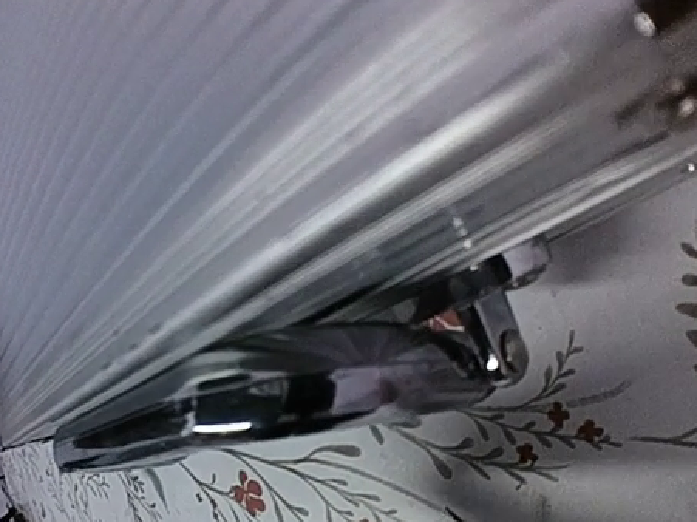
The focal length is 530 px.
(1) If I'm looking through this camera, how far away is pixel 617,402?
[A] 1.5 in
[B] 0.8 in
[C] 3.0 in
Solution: C
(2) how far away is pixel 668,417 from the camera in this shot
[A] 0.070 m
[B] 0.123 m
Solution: A
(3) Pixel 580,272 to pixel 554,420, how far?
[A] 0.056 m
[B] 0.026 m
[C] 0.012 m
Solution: B
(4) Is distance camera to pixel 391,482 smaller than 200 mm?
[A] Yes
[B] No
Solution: A
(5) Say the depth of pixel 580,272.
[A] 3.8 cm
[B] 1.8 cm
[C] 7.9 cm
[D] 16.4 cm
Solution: C
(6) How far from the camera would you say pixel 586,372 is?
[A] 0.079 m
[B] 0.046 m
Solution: A
